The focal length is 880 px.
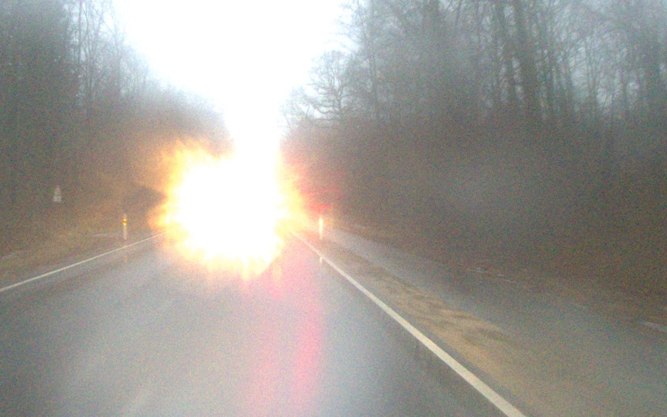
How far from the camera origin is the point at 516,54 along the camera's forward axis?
3012 cm

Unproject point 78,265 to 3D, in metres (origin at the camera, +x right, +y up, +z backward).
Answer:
(-6.70, -1.42, -22.77)

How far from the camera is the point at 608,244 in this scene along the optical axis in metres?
23.0

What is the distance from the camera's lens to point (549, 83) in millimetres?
28640

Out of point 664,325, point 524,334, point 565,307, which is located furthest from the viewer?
point 565,307

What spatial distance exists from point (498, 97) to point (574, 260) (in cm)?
1415

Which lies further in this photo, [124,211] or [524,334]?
[124,211]

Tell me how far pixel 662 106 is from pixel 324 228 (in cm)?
1991

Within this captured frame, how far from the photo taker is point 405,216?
50911mm

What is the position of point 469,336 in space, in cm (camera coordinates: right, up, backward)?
(165, -148, -1077)

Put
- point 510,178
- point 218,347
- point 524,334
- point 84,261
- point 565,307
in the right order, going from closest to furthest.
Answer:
1. point 218,347
2. point 524,334
3. point 565,307
4. point 84,261
5. point 510,178

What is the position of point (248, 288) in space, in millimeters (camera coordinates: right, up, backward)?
(-2884, -2588, -29767)

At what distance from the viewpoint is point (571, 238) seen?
24052 mm

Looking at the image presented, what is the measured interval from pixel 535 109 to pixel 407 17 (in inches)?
638

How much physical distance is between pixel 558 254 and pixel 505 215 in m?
8.97

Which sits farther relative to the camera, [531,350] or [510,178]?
[510,178]

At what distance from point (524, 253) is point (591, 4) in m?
7.57

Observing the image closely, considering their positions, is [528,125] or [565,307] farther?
[528,125]

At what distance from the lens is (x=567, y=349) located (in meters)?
10.2

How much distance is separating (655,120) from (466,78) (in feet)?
47.3

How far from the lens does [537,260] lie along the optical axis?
1069 inches

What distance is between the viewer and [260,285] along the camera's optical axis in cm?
2980

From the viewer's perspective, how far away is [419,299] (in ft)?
48.0
